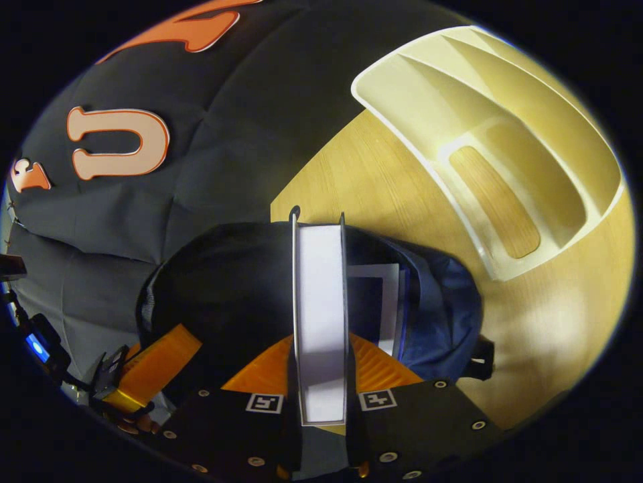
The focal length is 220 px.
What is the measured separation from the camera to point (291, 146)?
19.18 inches

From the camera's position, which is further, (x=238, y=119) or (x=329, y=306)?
(x=238, y=119)

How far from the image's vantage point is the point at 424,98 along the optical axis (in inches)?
7.13

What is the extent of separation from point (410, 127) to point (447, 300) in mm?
244

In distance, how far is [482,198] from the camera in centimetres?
22.1

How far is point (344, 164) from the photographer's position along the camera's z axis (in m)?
0.46

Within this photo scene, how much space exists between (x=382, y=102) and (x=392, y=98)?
17mm

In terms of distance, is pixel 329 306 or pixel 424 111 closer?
pixel 329 306

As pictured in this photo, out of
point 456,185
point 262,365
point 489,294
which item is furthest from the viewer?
point 456,185

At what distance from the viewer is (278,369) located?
93mm

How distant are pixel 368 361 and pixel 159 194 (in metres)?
0.66

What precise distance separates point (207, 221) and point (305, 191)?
1.189 feet

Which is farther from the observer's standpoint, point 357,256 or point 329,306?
point 357,256

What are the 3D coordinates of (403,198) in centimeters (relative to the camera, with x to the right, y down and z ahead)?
(13.6, -8.0, 33.2)

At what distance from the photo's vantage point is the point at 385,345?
25.3cm

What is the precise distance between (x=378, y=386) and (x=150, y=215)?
0.71 m

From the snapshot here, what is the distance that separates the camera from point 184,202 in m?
0.55

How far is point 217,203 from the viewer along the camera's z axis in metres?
0.61

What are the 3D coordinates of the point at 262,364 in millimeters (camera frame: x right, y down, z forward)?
(-32, 77, 97)

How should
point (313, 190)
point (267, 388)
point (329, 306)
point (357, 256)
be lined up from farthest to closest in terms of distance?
point (313, 190) > point (357, 256) > point (329, 306) > point (267, 388)

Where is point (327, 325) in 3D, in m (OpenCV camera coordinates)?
(0.004, 0.058, 0.122)

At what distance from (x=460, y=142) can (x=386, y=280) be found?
0.837 ft

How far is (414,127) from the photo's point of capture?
222 millimetres
